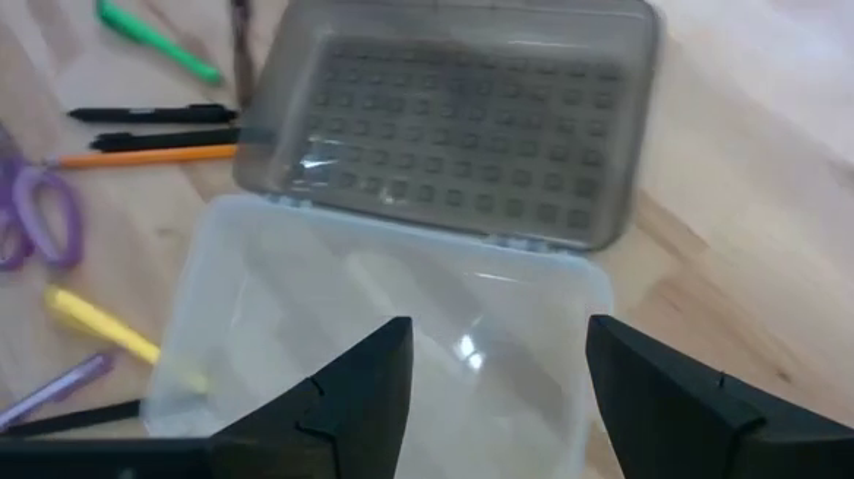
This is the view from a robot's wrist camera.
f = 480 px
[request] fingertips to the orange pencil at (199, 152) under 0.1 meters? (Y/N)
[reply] N
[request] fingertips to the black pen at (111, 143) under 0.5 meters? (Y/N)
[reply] Y
